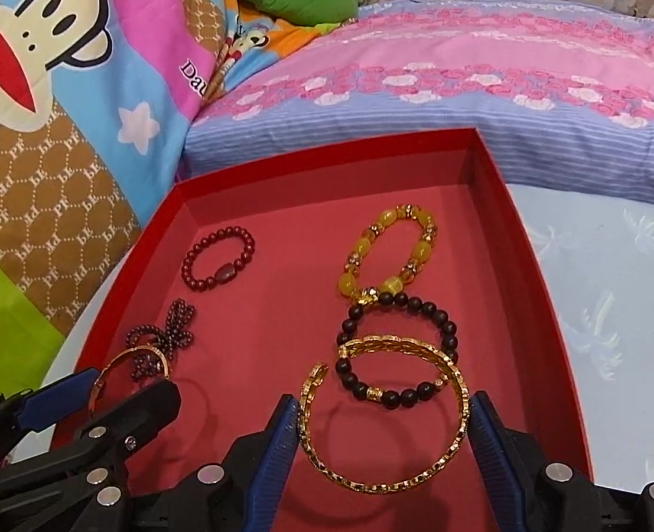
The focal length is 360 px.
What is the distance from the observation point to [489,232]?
8.11 inches

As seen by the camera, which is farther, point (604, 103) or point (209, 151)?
point (209, 151)

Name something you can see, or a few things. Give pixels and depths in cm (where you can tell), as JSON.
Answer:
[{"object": "open gold chain cuff", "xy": [381, 485]}, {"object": "red tray", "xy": [547, 328], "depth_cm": 11.6}, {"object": "dark bead bracelet", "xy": [450, 331]}]

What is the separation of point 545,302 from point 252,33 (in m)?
0.682

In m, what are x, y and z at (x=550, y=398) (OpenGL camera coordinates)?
(0.081, -0.047, -0.110)

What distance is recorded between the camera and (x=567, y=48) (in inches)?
15.65

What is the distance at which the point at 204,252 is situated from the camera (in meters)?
0.287

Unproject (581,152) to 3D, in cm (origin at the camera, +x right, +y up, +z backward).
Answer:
(19.9, 10.0, -23.5)

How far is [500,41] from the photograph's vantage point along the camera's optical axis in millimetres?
436

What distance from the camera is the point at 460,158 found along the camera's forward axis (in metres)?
0.243

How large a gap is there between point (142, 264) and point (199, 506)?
0.214 m

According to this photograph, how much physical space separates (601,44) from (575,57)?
0.174m

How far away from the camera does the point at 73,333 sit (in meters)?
0.276

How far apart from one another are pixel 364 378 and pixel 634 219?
0.714 ft

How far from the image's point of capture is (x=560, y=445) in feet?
0.311

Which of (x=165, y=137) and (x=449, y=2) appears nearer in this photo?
(x=165, y=137)

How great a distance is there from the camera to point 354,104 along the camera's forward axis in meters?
0.328

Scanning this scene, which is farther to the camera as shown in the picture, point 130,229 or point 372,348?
point 130,229
